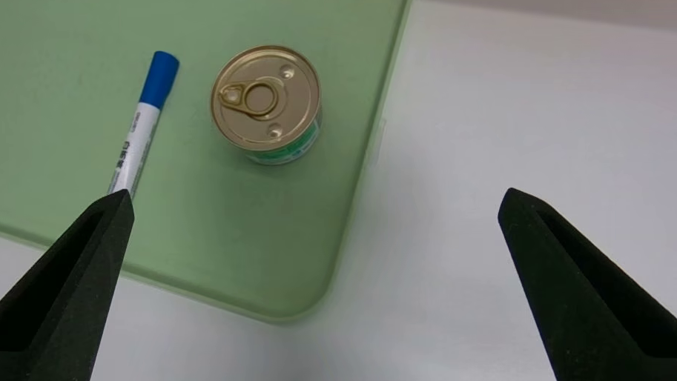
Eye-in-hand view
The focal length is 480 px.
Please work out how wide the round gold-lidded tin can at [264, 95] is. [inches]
Close to 2.6 inches.

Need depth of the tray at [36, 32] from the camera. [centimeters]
It's roughly 37.0 centimeters from the lens.

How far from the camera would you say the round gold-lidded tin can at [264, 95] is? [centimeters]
Looks like 28.4 centimeters.

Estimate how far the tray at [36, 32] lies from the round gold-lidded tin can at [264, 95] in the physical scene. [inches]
Best guess: 8.3 inches.

